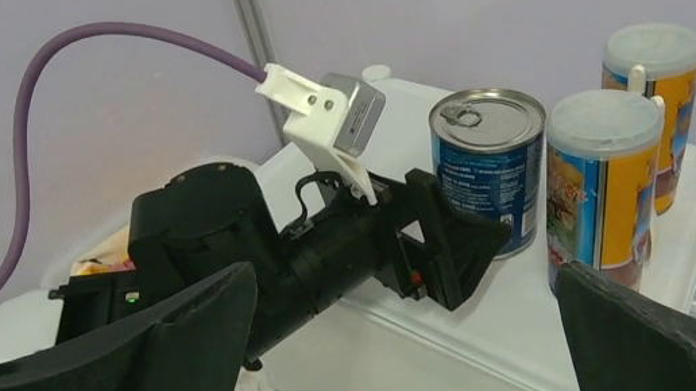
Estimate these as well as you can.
To slide the blue-labelled steel can at 487,131 away from the soup can at 603,132, which way do I push it, left or right, from the camera's view?
A) right
B) left
Answer: B
To get the blue-labelled steel can at 487,131 sliding toward the soup can at 603,132, which side of it do I hit, left or right, camera view?
A) left
B) right
Answer: A
